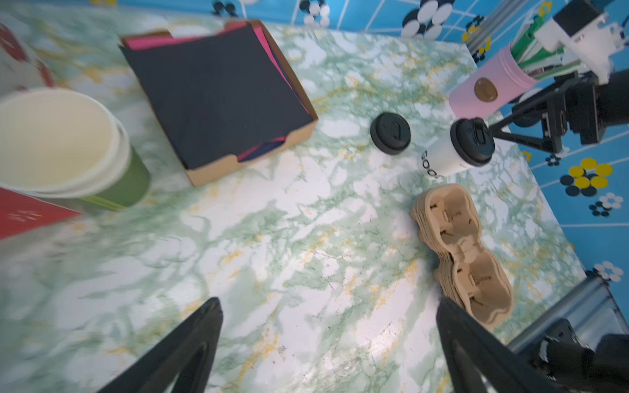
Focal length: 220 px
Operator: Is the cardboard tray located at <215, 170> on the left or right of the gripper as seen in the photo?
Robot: left
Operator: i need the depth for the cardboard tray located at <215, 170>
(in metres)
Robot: 0.311
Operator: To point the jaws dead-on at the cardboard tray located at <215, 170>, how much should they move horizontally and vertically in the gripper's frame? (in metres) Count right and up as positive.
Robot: -0.154, -0.035
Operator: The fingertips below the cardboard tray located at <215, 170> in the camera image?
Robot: yes
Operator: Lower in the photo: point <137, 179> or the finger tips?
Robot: the finger tips
